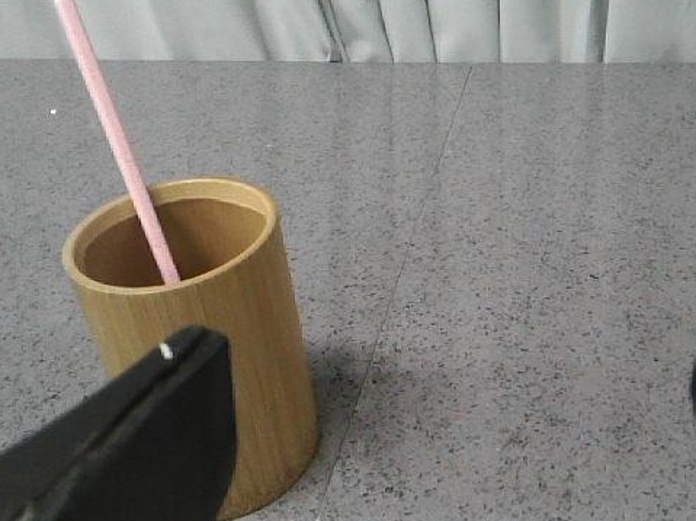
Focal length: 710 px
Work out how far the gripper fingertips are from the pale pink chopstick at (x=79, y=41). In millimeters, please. 259 millimeters
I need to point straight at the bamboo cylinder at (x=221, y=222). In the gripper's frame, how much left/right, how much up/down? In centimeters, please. 10.6 centimeters left, then 6.3 centimeters down
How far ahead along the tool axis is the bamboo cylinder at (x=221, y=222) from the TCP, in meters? 0.199 meters
